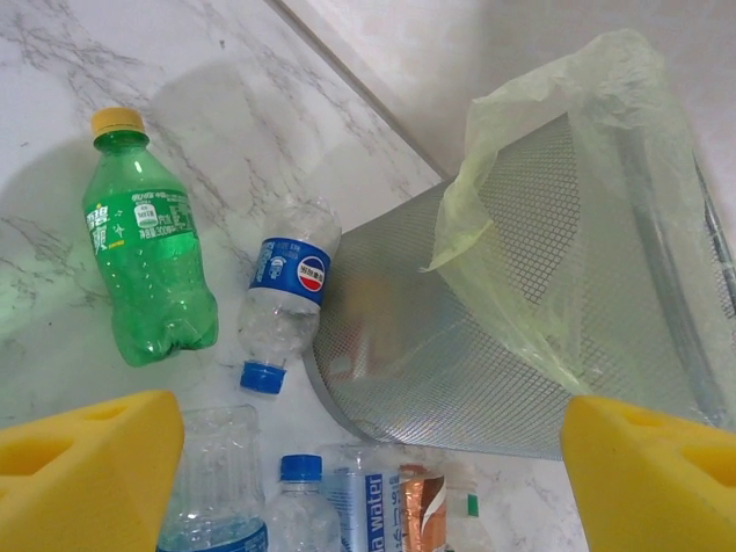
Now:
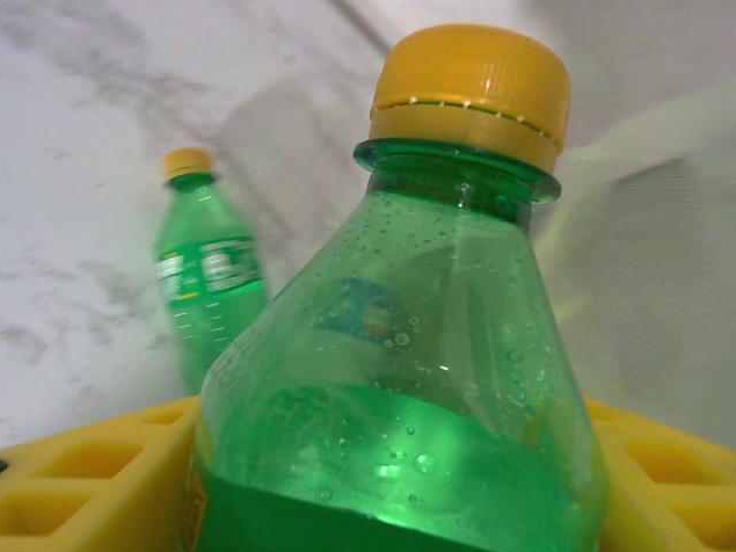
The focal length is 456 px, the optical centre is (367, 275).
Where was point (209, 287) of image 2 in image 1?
[135, 235]
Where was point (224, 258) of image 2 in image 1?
[151, 208]
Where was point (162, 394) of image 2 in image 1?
[91, 351]
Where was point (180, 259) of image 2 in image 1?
[105, 209]
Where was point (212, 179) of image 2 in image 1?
[141, 139]
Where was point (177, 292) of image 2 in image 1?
[103, 243]
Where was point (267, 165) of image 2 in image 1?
[200, 139]
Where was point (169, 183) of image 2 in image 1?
[97, 141]
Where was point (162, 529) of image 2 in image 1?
on the gripper
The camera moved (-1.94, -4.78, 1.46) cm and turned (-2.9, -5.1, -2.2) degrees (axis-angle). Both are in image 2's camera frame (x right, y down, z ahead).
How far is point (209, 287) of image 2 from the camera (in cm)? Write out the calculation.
In image 1: (135, 235)
Lens distortion: small
With the camera's turn undone = (135, 235) rotated by (2.9, 5.1, 2.2) degrees = (185, 206)
Parallax in y = 206 − 287 = -81 px
Pixels from centre = 206 − 275 = -69 px
Depth = (focal length × move down − pixels from centre × move ahead) ÷ parallax = (456 × (-4.78) − (-69) × 1.46) ÷ (-81) = (-2179.68 − (-100.74)) ÷ (-81) = -2078.94 ÷ (-81) = 25.7 cm
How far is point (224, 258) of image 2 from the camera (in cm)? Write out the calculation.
In image 1: (151, 208)
Lens distortion: small
With the camera's turn undone = (151, 208) rotated by (2.9, 5.1, 2.2) degrees = (200, 180)
Parallax in y = 180 − 258 = -78 px
Pixels from centre = 180 − 275 = -95 px
Depth = (focal length × move down − pixels from centre × move ahead) ÷ parallax = (456 × (-4.78) − (-95) × 1.46) ÷ (-78) = (-2179.68 − (-138.7)) ÷ (-78) = -2040.98 ÷ (-78) = 26.2 cm
